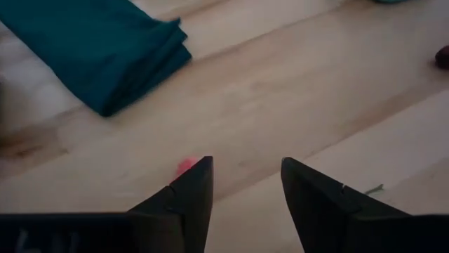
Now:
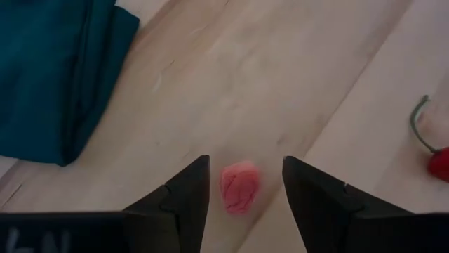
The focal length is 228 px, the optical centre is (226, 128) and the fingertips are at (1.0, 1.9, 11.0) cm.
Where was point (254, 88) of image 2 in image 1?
[243, 122]
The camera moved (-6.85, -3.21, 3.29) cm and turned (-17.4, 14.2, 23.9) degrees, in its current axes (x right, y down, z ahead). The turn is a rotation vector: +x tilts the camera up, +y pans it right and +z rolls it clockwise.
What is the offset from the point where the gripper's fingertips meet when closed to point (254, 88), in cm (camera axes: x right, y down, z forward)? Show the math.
In image 1: (243, 122)
Lens distortion: small
Corrected for the turn = (243, 122) rotated by (17.4, -14.2, -23.9) degrees = (167, 56)
Shift in x = 167 - 254 = -87 px
Pixels from centre = 167 - 226 = -59 px
Depth = (focal length × move right - pixels from centre × move ahead) / shift = (228 × (-6.85) - (-59) × 3.29) / (-87) = (-1561.8 - (-194.11)) / (-87) = -1367.69 / (-87) = 15.7 cm
Right of the camera = (x - centre x) × depth / focal length = (254 - 226) × 15.7 / 228 = 1.9 cm
Down from the camera = (y - centre y) × depth / focal length = (88 - 128) × 15.7 / 228 = -2.8 cm
Offset = (right, down, depth) - fingertips = (1.9, -2.8, 15.7) - (1.0, 1.9, 11.0) = (0.9, -4.7, 4.7) cm
Between the fingers? no
